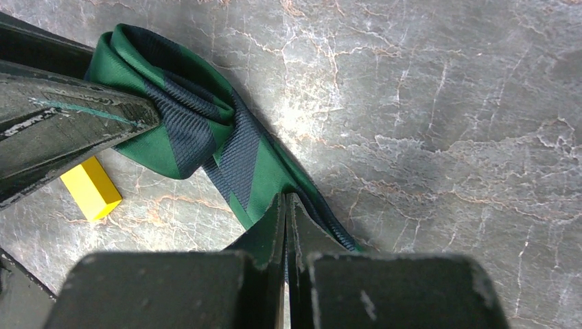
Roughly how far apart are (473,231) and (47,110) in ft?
0.58

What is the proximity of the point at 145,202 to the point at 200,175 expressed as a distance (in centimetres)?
5.1

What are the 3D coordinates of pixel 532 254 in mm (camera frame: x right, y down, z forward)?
(100, 37, 121)

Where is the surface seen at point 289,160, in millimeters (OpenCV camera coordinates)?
(0, -3, 150)

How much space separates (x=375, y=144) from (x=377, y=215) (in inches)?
1.35

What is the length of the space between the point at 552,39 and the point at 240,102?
12.7cm

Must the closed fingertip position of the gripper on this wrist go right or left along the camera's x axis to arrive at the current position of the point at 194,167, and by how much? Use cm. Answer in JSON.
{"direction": "left", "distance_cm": 4.5}

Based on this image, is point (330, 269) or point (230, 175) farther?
point (230, 175)

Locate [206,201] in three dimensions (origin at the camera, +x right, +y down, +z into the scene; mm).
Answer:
(-49, 22, 177)

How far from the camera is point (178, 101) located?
12.7 centimetres

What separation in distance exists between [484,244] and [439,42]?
8.7 centimetres

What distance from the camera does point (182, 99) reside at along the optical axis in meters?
0.13

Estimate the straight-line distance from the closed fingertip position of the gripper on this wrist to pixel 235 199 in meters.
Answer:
0.03

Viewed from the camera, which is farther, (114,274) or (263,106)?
(263,106)

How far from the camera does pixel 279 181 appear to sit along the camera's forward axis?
14.8 centimetres

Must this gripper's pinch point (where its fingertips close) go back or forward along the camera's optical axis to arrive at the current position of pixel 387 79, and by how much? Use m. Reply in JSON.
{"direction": "back", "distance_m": 0.022}

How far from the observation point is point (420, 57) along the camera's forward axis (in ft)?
0.40

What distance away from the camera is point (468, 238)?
0.13m

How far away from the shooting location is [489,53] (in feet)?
0.37

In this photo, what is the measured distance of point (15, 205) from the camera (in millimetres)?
256

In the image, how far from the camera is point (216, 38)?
0.15 meters

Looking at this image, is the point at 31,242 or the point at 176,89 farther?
the point at 31,242

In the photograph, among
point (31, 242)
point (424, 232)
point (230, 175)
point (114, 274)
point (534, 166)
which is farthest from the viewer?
point (31, 242)

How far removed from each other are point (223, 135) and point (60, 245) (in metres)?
0.20

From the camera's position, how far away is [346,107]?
5.38 inches

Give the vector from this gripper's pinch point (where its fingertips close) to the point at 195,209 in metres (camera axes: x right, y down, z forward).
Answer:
(-0.056, 0.010, 0.032)

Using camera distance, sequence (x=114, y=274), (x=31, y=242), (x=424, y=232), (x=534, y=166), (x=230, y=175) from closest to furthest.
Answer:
(x=114, y=274) → (x=534, y=166) → (x=424, y=232) → (x=230, y=175) → (x=31, y=242)
